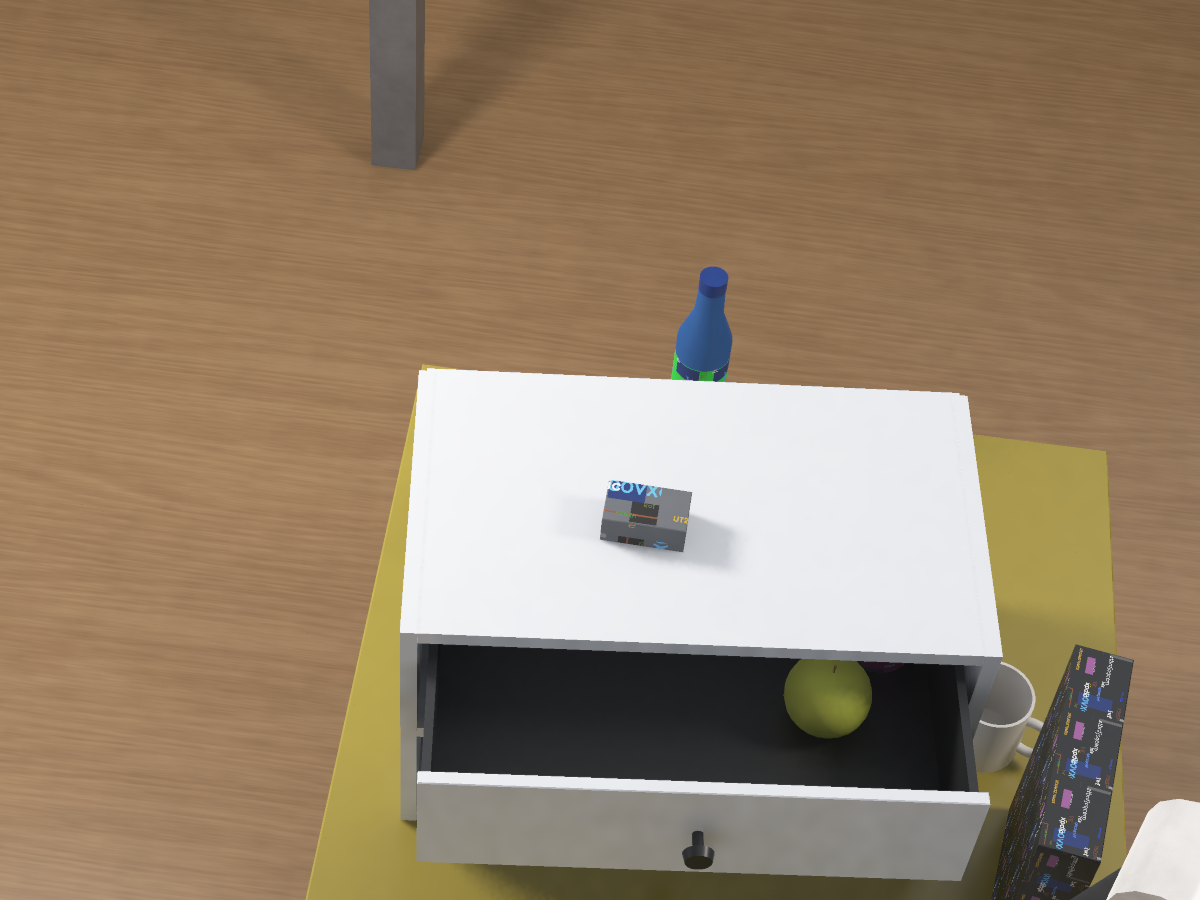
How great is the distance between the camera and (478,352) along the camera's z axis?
339.5cm

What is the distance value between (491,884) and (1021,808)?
1.658 ft

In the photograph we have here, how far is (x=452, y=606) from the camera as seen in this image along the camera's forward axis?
6.353 feet

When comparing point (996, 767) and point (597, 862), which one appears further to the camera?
point (996, 767)

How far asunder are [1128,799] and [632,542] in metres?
1.244

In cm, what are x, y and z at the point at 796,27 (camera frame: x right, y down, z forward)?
(34.8, -74.8, 393.9)

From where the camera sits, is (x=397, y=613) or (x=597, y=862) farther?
(x=397, y=613)

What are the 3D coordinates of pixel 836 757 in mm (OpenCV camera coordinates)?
(216, 281, 2037)

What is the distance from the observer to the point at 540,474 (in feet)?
6.683

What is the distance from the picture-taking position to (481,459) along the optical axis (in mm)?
2044

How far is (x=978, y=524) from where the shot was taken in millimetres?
2033

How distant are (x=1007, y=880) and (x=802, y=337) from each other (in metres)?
1.535

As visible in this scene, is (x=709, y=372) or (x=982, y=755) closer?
(x=982, y=755)

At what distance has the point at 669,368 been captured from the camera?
3.400 m

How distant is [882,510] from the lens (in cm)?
203.7

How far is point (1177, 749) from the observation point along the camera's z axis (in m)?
3.018

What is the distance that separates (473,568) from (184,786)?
1.063 m

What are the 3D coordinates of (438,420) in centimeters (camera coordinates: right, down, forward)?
(-15.0, -2.7, 207.0)

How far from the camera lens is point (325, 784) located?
9.501 feet

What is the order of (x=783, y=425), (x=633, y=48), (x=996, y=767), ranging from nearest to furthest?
(x=783, y=425), (x=996, y=767), (x=633, y=48)

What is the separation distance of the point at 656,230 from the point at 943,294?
18.51 inches

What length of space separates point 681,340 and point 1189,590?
1.149 m

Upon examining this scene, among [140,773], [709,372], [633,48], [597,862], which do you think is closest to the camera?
[597,862]
